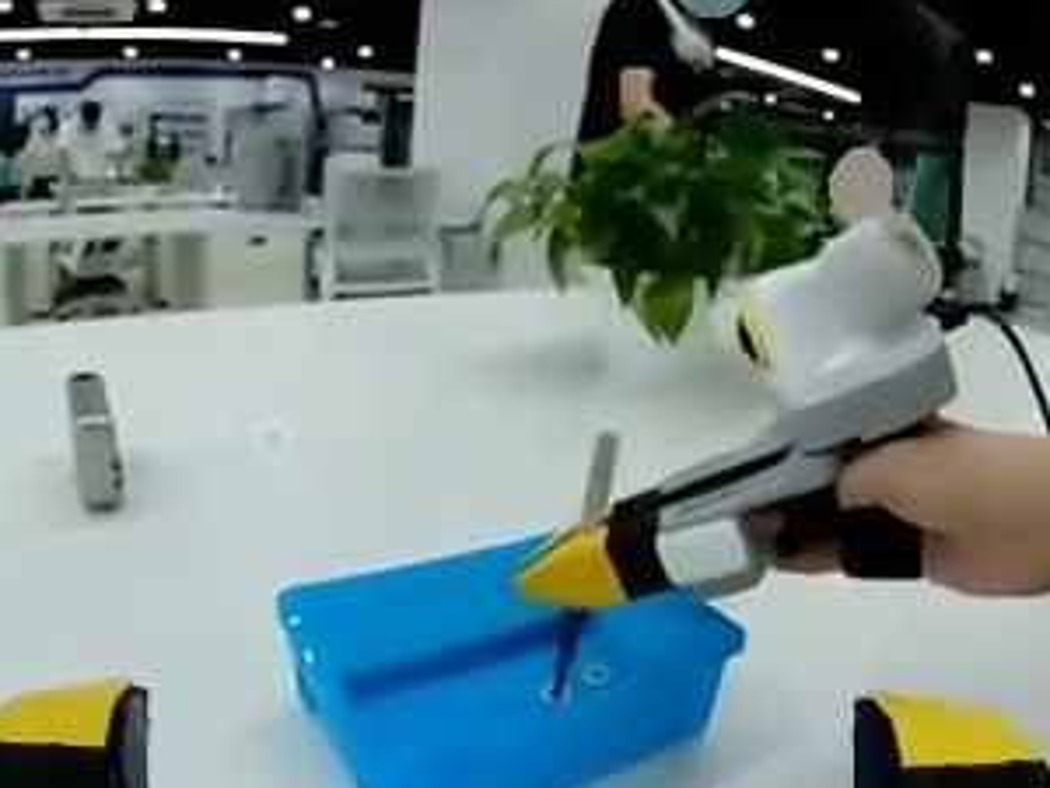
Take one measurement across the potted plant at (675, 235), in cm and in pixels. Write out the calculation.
Real size ≈ 20.2 cm
Edge pixels: (612, 138), (713, 293)
Apparent size = √((713 - 612)² + (293 - 138)²) = 185 px
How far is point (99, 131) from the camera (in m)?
4.471
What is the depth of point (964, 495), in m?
0.211
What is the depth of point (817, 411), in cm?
23.3
